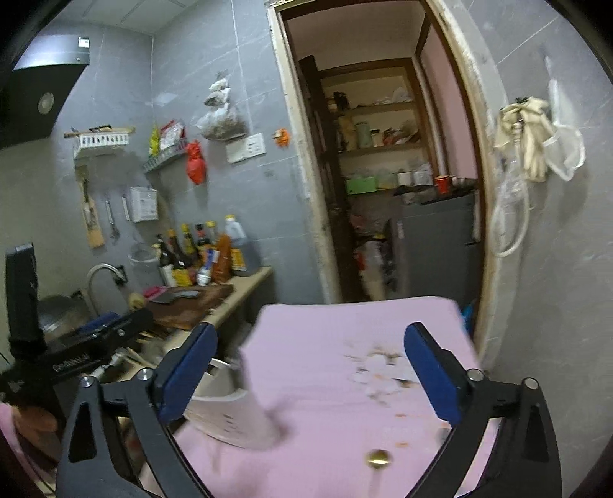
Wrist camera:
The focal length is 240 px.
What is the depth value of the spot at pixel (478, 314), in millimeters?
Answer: 893
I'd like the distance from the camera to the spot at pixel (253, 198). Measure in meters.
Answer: 0.913
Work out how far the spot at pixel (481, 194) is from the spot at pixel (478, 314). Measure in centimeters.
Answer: 56.5
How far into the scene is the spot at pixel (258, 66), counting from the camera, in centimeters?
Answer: 70.7
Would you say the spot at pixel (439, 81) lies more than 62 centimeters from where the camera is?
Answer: Yes.
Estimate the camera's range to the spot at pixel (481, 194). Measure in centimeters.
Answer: 74.6
